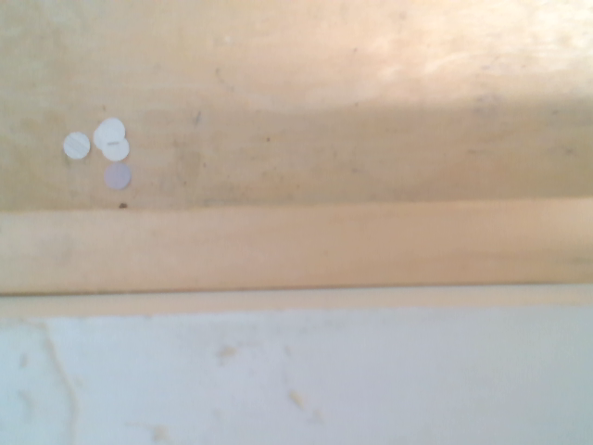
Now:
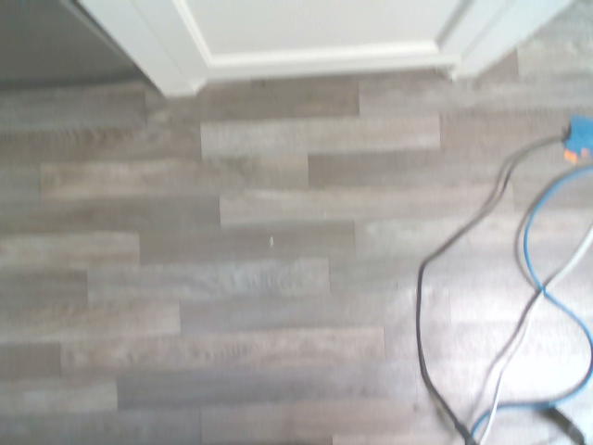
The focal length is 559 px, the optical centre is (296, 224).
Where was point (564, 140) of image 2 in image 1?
out of view
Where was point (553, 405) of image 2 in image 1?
out of view
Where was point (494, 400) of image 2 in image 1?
out of view
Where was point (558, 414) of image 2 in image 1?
out of view
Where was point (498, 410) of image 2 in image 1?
out of view
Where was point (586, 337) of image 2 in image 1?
out of view
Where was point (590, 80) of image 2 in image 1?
out of view
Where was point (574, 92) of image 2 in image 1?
out of view
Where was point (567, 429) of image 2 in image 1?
out of view
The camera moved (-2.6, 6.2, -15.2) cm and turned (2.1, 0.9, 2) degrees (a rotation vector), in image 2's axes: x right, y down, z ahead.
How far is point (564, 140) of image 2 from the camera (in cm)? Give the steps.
In image 1: out of view, so can't triangulate
Depth ≈ 105.1 cm
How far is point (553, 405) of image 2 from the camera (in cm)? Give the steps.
In image 1: out of view, so can't triangulate
Depth ≈ 104.2 cm
